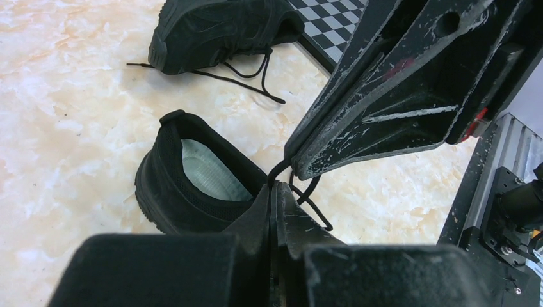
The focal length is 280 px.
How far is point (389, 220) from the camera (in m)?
0.375
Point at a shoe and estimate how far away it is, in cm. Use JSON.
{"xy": [196, 194], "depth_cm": 21.4}
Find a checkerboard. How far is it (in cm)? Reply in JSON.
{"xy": [330, 16], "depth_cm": 56.8}
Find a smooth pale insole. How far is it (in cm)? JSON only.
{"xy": [208, 173], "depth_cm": 26.6}
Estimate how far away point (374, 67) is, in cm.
11.2
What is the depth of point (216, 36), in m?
0.329
